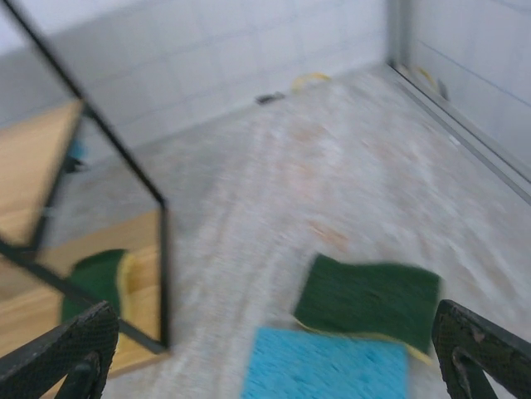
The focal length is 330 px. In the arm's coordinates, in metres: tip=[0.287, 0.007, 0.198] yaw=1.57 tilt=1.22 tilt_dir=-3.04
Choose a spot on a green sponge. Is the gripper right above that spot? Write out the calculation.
Green sponge: at (386, 299)
Spot straight below the gripper: below the image
Gap right in the image ≈ 0.047 m
Gap up in the image ≈ 0.081 m
Image right, in the arm's axes = (cos(yaw), sin(yaw)) = (cos(1.57), sin(1.57)) = (0.001, 1.000)
Image up, in the arm's axes = (-sin(yaw), cos(yaw)) = (-1.000, 0.001)
Move = gap right × image right + gap up × image up = 0.047 × (0.001, 1.000) + 0.081 × (-1.000, 0.001) = (-0.081, 0.047) m
Target = tip + move = (0.287, 0.007) + (-0.081, 0.047) = (0.206, 0.054) m
Length of the move = √((-0.081)² + 0.047²) = 0.094 m
Lined up (within 0.02 m)? 0.094 ≥ 0.02, so no
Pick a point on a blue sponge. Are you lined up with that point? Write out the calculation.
Blue sponge: at (294, 365)
Spot straight below the gripper: below the image
Gap right in the image ≈ -0.032 m
Gap up in the image ≈ 0.039 m
Image right, in the arm's axes = (cos(yaw), sin(yaw)) = (cos(1.57), sin(1.57)) = (0.001, 1.000)
Image up, in the arm's axes = (-sin(yaw), cos(yaw)) = (-1.000, 0.001)
Move = gap right × image right + gap up × image up = -0.032 × (0.001, 1.000) + 0.039 × (-1.000, 0.001) = (-0.039, -0.032) m
Target = tip + move = (0.287, 0.007) + (-0.039, -0.032) = (0.248, -0.025) m
Length of the move = √((-0.039)² + (-0.032)²) = 0.050 m
Lined up (within 0.02 m)? 0.050 ≥ 0.02, so no
